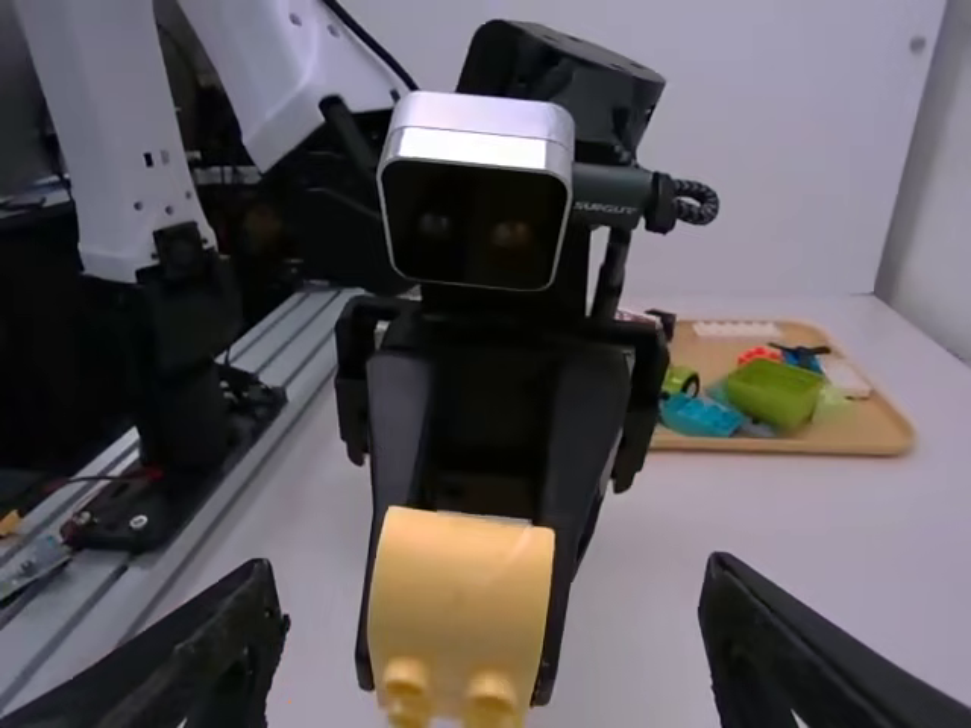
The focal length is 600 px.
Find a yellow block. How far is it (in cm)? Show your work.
Position in the image: (460, 583)
Edge pixels: (369, 613), (544, 635)
Apparent size = sqrt((544 - 369)**2 + (635 - 613)**2) = 176 px
Physical size ~ 3.1 cm
Depth = focal length * physical size / apparent size = 600 * 3.1 / 176 = 10.6 cm
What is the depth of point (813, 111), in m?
0.707
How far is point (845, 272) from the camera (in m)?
0.791
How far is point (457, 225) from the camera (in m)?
0.128
